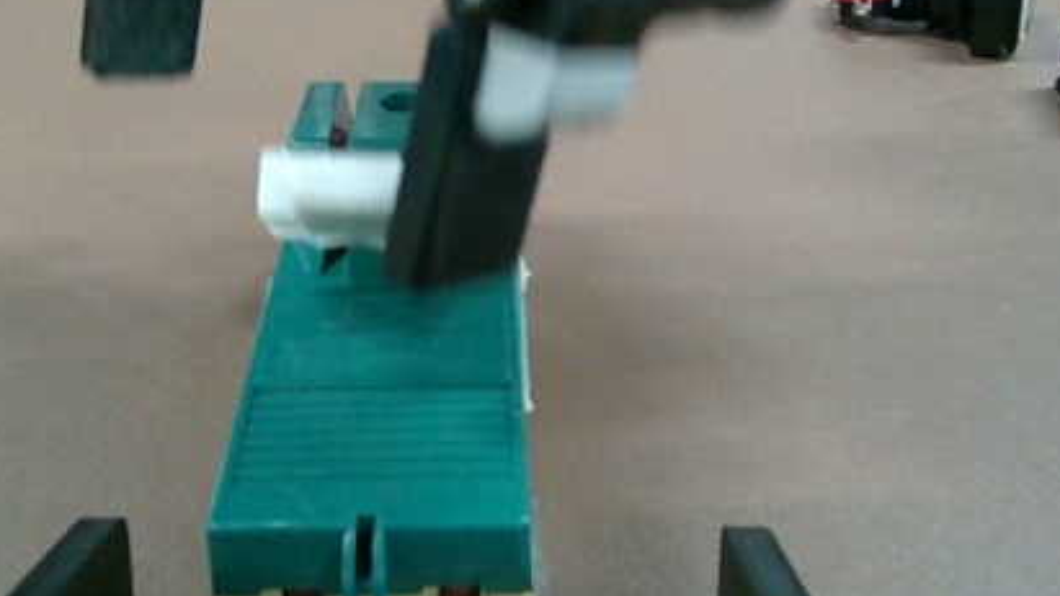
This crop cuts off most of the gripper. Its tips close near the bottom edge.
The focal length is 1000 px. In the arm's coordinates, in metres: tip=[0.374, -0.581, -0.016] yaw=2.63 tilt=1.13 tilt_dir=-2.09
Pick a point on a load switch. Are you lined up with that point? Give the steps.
Load switch: at (380, 437)
Going straight down, the gripper lands at: (425, 582)
Gap right in the picture ≈ -0.006 m
Gap up in the picture ≈ -0.007 m, after correcting for the viewing angle (in raw pixels, the point is above the landing spot)
Picture right, in the arm's axes = (cos(yaw), sin(yaw)) = (cos(2.63), sin(2.63)) = (-0.872, 0.490)
Picture up, in the arm's axes = (-sin(yaw), cos(yaw)) = (-0.490, -0.872)
Move = gap right × picture right + gap up × picture up = -0.006 × (-0.872, 0.490) + (-0.007) × (-0.490, -0.872) = (0.009, 0.003) m
Target = tip + move = (0.374, -0.581) + (0.009, 0.003) = (0.383, -0.578) m
Distance to move = √(0.009² + 0.003²) = 0.009 m
Lined up (within 0.02 m)? 0.009 < 0.02, so yes
